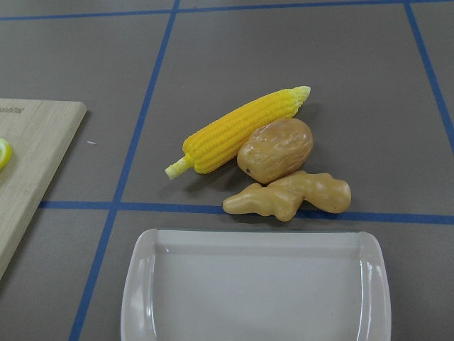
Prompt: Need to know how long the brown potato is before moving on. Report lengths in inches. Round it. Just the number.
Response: 3

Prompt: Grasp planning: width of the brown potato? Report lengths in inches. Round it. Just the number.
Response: 2

